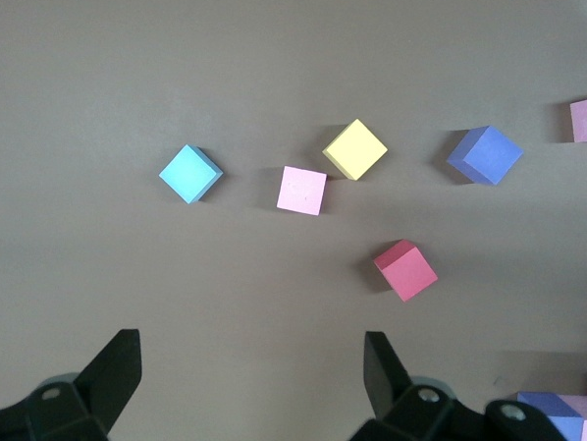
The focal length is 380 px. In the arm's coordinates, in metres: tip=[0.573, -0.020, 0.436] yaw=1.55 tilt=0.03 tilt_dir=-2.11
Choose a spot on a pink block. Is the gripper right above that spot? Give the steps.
Pink block: at (302, 188)
Going straight down, the gripper lands at: (277, 228)
Gap right in the image ≈ 0.039 m
Gap up in the image ≈ 0.064 m
Image right, in the arm's axes = (cos(yaw), sin(yaw)) = (cos(1.55), sin(1.55)) = (0.021, 1.000)
Image up, in the arm's axes = (-sin(yaw), cos(yaw)) = (-1.000, 0.021)
Move = gap right × image right + gap up × image up = 0.039 × (0.021, 1.000) + 0.064 × (-1.000, 0.021) = (-0.063, 0.040) m
Goal = tip + move = (0.573, -0.020) + (-0.063, 0.040) = (0.510, 0.020) m
Distance to move = √((-0.063)² + 0.040²) = 0.075 m
Lined up (within 0.02 m)? 0.075 ≥ 0.02, so no
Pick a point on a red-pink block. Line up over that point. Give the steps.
Red-pink block: at (404, 268)
Going straight down, the gripper lands at: (277, 228)
Gap right in the image ≈ 0.183 m
Gap up in the image ≈ -0.055 m
Image right, in the arm's axes = (cos(yaw), sin(yaw)) = (cos(1.55), sin(1.55)) = (0.021, 1.000)
Image up, in the arm's axes = (-sin(yaw), cos(yaw)) = (-1.000, 0.021)
Move = gap right × image right + gap up × image up = 0.183 × (0.021, 1.000) + (-0.055) × (-1.000, 0.021) = (0.059, 0.182) m
Goal = tip + move = (0.573, -0.020) + (0.059, 0.182) = (0.632, 0.162) m
Distance to move = √(0.059² + 0.182²) = 0.191 m
Lined up before moving (within 0.02 m)? 0.191 ≥ 0.02, so no
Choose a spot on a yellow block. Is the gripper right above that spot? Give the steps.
Yellow block: at (354, 150)
Going straight down, the gripper lands at: (277, 228)
Gap right in the image ≈ 0.111 m
Gap up in the image ≈ 0.113 m
Image right, in the arm's axes = (cos(yaw), sin(yaw)) = (cos(1.55), sin(1.55)) = (0.021, 1.000)
Image up, in the arm's axes = (-sin(yaw), cos(yaw)) = (-1.000, 0.021)
Move = gap right × image right + gap up × image up = 0.111 × (0.021, 1.000) + 0.113 × (-1.000, 0.021) = (-0.111, 0.113) m
Goal = tip + move = (0.573, -0.020) + (-0.111, 0.113) = (0.462, 0.093) m
Distance to move = √((-0.111)² + 0.113²) = 0.158 m
Lined up (within 0.02 m)? 0.158 ≥ 0.02, so no
